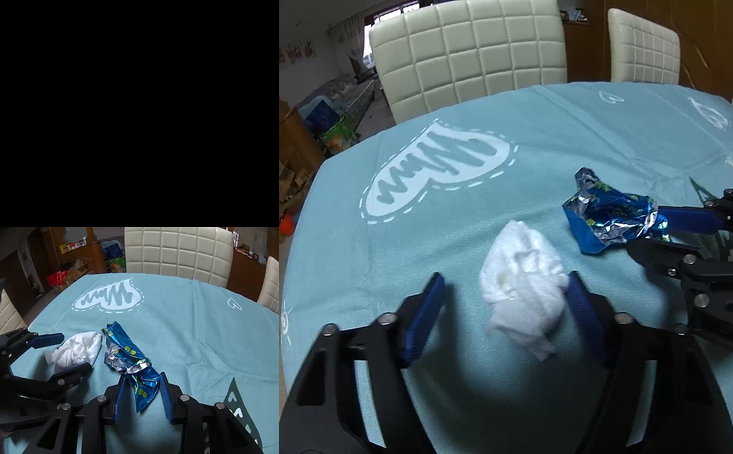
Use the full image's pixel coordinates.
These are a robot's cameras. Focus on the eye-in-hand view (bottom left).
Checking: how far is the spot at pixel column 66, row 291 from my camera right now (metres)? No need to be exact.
0.31 m
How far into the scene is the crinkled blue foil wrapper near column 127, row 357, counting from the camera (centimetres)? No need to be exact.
12 cm
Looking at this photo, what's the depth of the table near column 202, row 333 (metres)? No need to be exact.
0.16 m
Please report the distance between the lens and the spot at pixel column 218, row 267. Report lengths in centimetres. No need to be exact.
29 cm
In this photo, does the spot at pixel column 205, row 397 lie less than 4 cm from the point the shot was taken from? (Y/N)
N
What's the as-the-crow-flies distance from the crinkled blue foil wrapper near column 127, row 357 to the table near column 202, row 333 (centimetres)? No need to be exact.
12 cm
